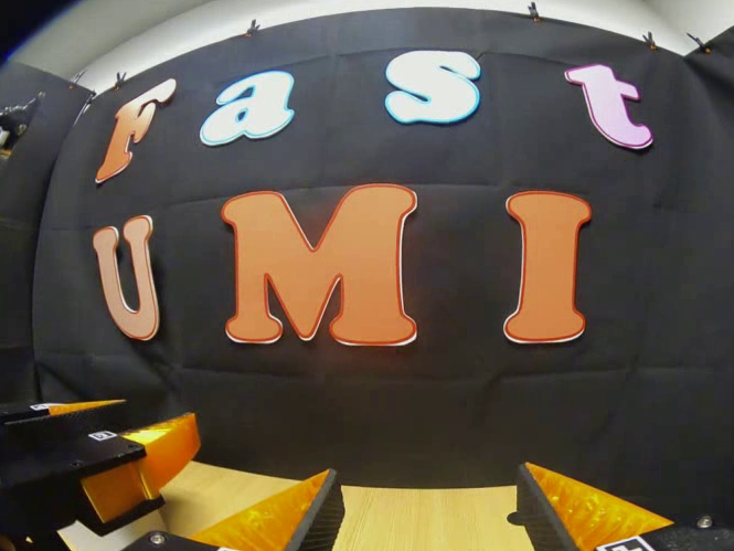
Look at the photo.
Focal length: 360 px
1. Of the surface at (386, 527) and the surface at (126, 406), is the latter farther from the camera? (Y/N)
Y
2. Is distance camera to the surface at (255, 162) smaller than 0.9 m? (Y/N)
Y
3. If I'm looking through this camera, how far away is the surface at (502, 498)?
about 0.530 m
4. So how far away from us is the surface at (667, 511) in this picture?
about 0.439 m
